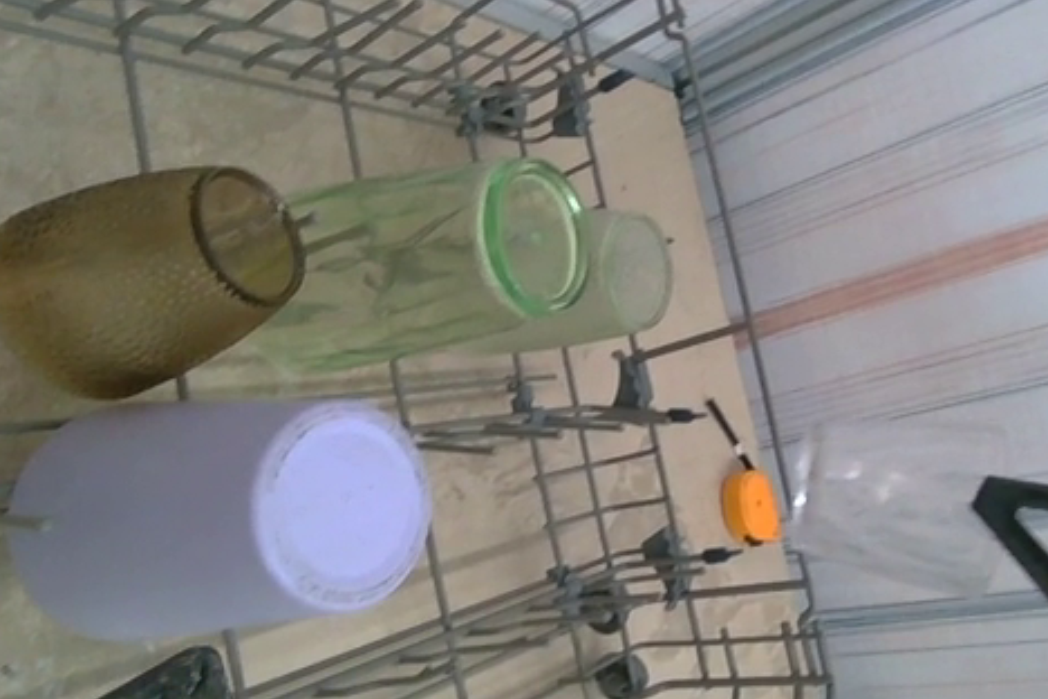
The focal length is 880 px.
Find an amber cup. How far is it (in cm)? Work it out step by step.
Position in the image: (117, 283)
Edges: (112, 182), (176, 375)
Span in the image = √((176 - 112)² + (375 - 182)²) = 203 px
Physical span ≈ 6.6 cm
Depth = focal length × physical span / span in the image = 880 × 6.6 / 203 = 28.6 cm
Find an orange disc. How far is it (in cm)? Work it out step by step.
Position in the image: (749, 507)
Edges: (751, 471), (751, 541)
Span in the image = 541 - 471 = 70 px
Physical span ≈ 5.7 cm
Depth = focal length × physical span / span in the image = 880 × 5.7 / 70 = 71.7 cm
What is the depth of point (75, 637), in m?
0.332
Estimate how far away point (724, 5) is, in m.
0.780
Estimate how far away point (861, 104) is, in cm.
80.0
